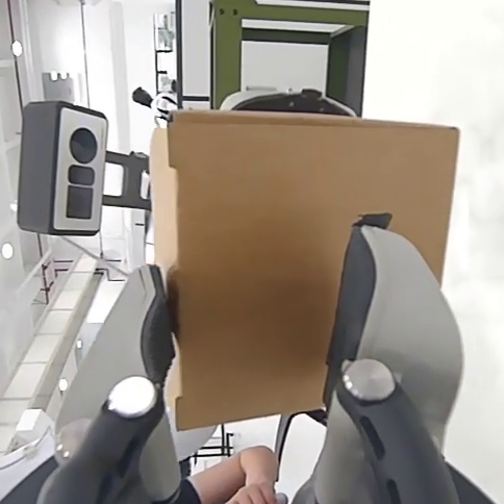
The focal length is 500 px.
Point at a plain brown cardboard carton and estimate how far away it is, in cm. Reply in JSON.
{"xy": [257, 200], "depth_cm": 13.5}
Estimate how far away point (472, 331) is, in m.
0.401
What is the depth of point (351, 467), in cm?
8.4
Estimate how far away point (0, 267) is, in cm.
511.8
